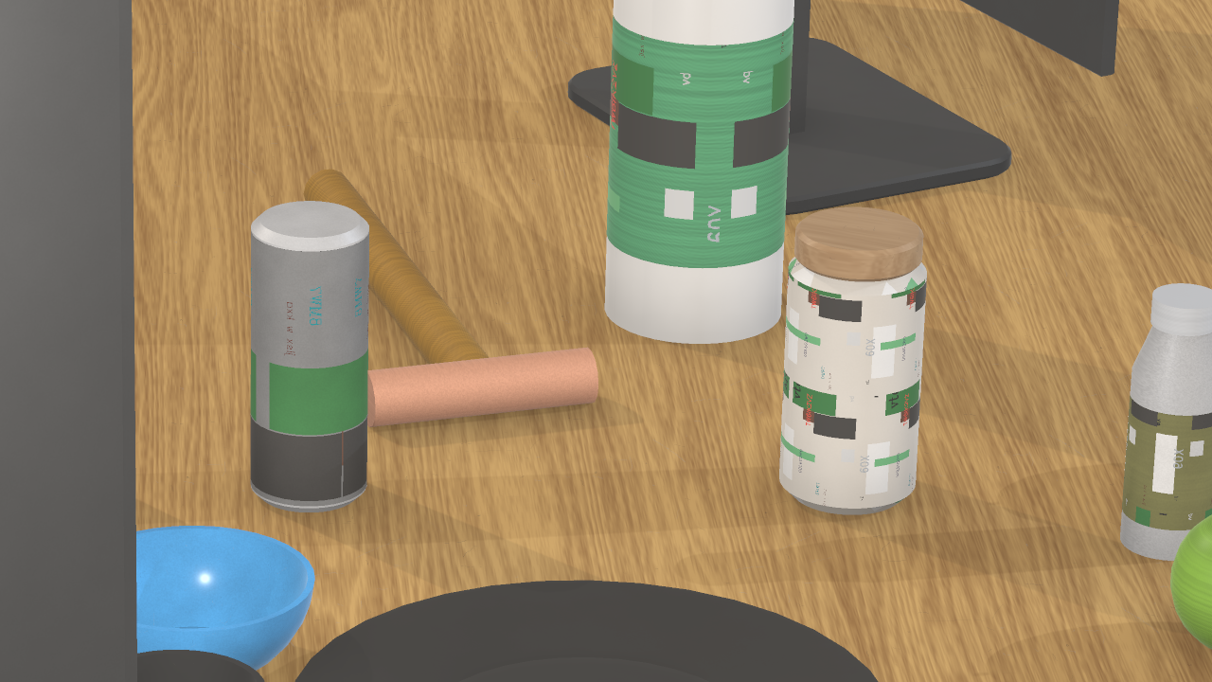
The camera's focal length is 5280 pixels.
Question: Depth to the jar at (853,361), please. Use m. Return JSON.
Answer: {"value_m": 2.37}

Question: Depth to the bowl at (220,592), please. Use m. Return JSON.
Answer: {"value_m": 2.28}

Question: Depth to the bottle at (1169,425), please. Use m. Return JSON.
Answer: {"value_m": 2.35}

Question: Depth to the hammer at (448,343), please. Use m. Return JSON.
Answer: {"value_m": 2.52}

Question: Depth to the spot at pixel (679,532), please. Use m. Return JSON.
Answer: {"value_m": 2.38}

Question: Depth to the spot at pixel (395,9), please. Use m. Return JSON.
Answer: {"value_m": 3.03}

